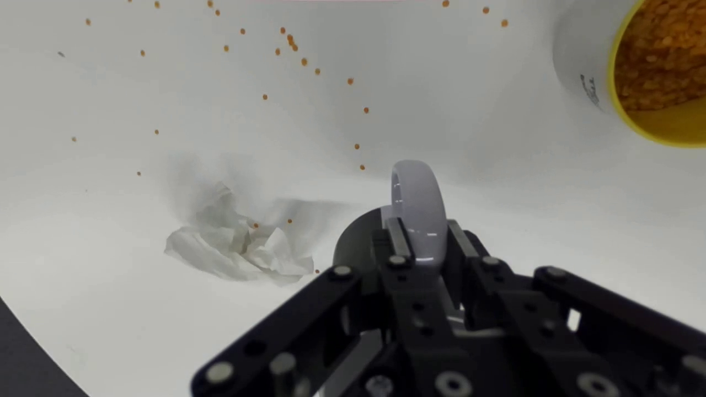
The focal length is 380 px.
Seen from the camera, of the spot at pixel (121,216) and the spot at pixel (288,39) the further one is the spot at pixel (121,216).
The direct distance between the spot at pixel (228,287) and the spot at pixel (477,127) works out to 0.304 m.
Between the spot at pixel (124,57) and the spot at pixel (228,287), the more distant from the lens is the spot at pixel (228,287).
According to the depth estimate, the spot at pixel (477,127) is 0.281 m from the camera.
